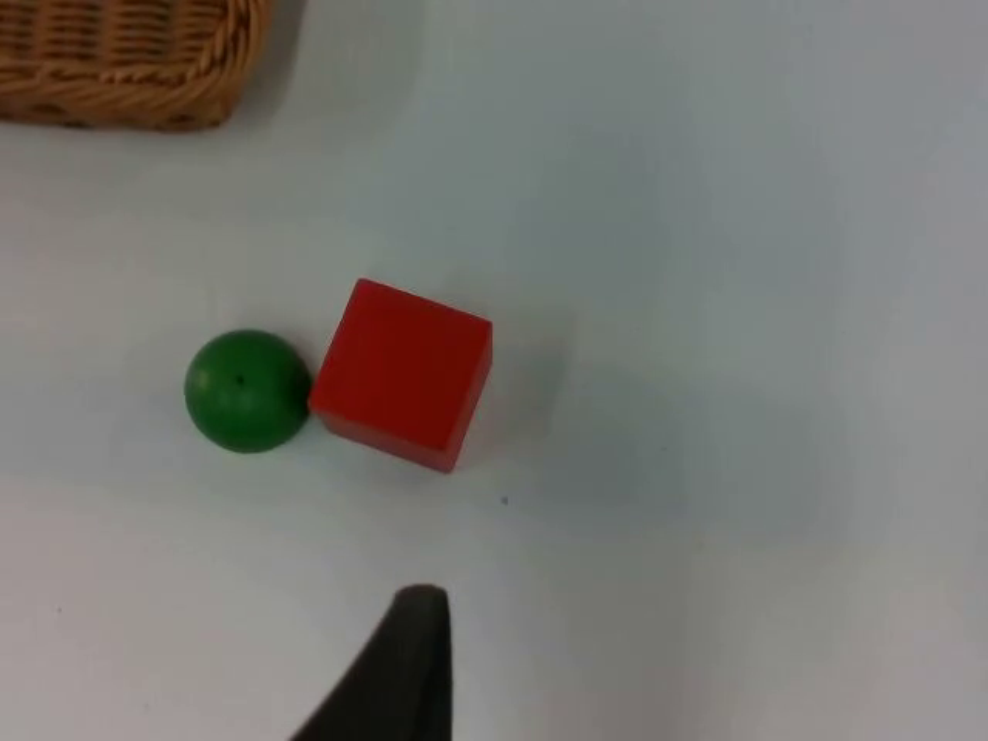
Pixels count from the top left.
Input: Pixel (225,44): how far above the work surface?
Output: approximately 2.6 in
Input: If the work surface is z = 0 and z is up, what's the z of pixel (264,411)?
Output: approximately 1.5 in
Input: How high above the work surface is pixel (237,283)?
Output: approximately 0.0 in
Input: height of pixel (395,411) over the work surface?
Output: approximately 1.9 in
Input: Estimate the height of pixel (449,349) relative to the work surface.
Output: approximately 1.9 in
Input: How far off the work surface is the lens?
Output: approximately 13.9 in
